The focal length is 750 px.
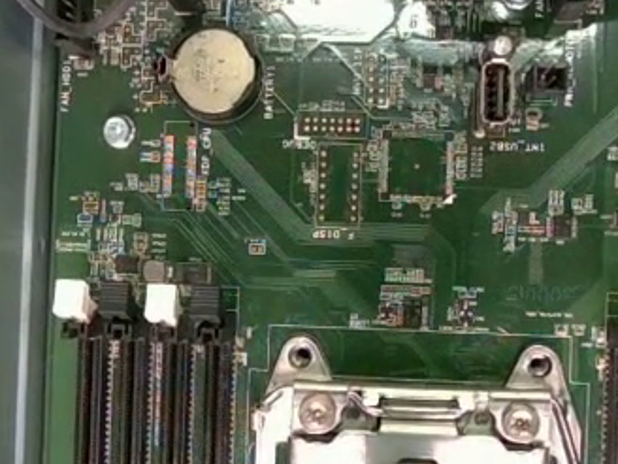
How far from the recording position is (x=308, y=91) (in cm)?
18.0

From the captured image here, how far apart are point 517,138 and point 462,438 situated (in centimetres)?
7.1

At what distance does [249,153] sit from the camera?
0.181 metres

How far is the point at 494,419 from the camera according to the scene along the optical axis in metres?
0.167

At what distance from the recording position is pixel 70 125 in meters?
0.186

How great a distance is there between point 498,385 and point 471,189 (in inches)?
1.82

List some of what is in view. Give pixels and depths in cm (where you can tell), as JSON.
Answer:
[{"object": "round silver coin battery", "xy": [211, 74], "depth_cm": 17.6}, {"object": "large window", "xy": [404, 430]}, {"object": "green motherboard", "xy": [366, 165], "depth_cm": 17.8}]

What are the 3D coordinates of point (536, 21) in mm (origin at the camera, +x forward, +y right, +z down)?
(175, 54, -50)

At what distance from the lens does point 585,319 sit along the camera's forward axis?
0.561 ft

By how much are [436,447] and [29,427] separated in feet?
0.315

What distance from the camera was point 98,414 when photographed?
178mm

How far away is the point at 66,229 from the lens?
18.5cm

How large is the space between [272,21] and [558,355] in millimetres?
105

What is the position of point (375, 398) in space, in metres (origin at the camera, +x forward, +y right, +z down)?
(0.169, 0.015, 0.038)

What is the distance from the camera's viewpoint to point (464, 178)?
0.175m
